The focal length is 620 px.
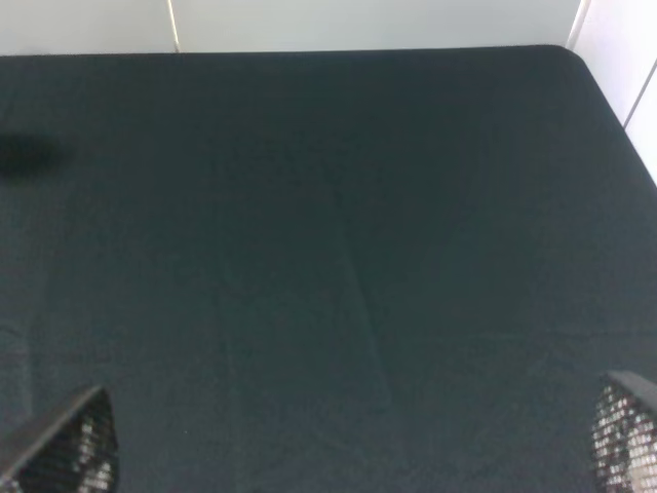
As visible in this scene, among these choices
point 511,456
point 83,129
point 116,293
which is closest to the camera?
point 511,456

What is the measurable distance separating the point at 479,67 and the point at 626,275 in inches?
10.65

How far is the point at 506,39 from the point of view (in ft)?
2.139

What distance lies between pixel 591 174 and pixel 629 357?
17.9 cm

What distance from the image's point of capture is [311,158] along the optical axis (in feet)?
1.722

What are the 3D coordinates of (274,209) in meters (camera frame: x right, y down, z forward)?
(-0.044, -0.030, 0.483)

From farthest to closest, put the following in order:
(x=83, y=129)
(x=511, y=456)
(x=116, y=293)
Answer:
(x=83, y=129)
(x=116, y=293)
(x=511, y=456)

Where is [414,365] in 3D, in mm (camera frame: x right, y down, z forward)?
(53, 75, 398)

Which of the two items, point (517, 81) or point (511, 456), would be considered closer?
point (511, 456)

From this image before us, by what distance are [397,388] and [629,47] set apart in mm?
404

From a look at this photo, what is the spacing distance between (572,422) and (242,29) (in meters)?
0.456

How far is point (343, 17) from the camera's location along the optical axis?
24.15 inches

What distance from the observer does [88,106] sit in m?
0.556

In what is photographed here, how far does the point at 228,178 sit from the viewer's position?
50.5 centimetres

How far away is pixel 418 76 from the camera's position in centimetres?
61.0

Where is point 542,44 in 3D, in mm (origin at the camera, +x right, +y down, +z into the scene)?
(221, -212, 660)

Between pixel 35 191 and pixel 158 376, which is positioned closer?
pixel 158 376

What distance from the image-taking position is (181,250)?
452 mm

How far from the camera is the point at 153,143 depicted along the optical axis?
20.79 inches

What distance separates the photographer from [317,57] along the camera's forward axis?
0.625 m

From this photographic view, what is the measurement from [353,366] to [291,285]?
0.249 ft

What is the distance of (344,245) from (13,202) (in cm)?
25.2

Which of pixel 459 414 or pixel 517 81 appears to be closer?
pixel 459 414
